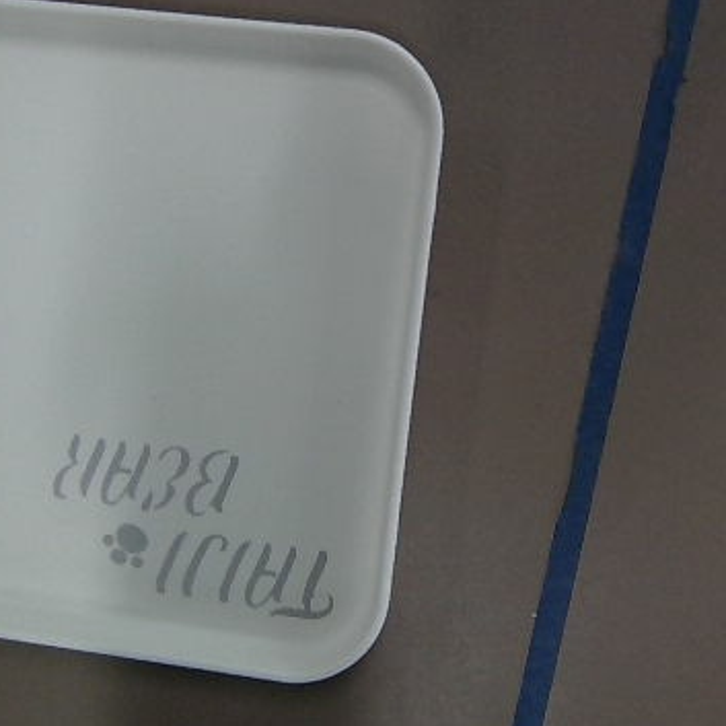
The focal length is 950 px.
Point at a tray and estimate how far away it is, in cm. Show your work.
Pixel: (70, 272)
Edge pixels: (23, 639), (81, 6)
Size in the image = sqrt((81 - 23)^2 + (639 - 6)^2) = 636 px
Real size ≈ 22.4 cm
Distance = focal length * real size / size in the image = 950 * 22.4 / 636 = 33.5 cm
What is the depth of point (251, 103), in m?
0.331
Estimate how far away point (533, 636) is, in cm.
32.8
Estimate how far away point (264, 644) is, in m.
0.332
